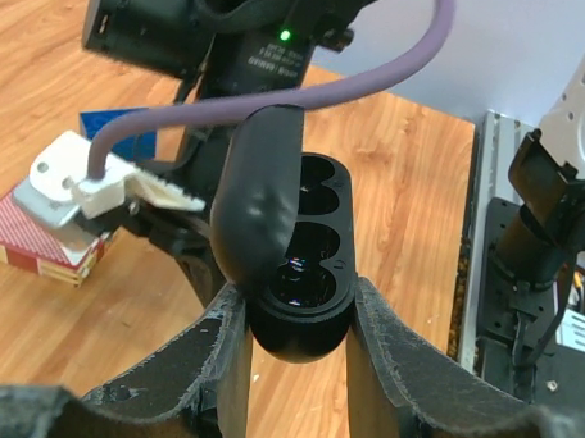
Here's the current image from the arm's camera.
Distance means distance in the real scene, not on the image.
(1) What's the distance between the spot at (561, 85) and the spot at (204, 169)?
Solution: 24.0 inches
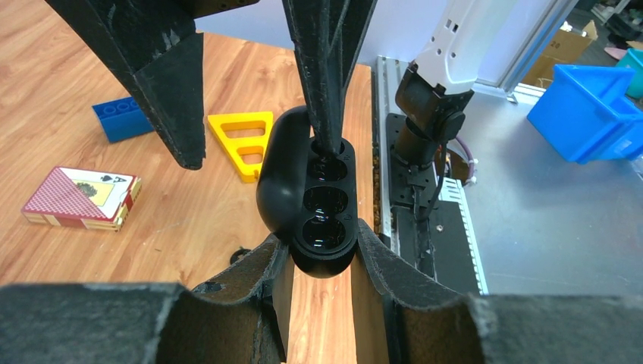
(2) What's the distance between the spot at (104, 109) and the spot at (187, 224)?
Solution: 7.4 inches
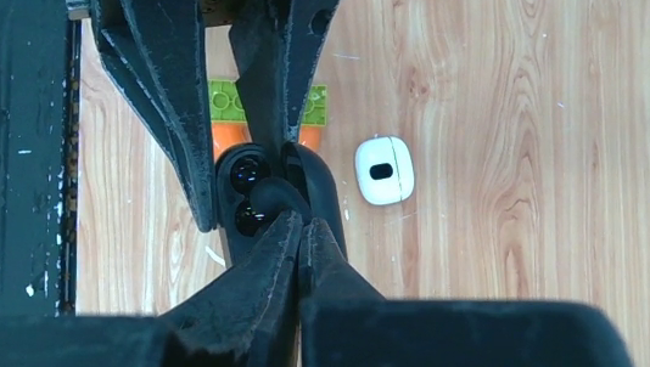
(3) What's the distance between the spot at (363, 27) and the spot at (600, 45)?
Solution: 8.9 inches
